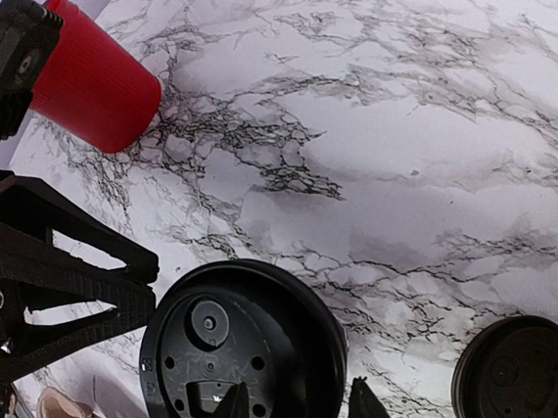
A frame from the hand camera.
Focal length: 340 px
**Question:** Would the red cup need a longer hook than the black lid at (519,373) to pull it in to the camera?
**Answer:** Yes.

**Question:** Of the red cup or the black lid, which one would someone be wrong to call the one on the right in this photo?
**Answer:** The red cup.

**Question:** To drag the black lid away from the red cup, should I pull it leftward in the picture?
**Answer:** No.

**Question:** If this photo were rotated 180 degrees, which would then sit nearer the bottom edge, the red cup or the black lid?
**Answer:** The red cup.

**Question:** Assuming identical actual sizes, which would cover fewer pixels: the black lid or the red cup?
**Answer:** The red cup.

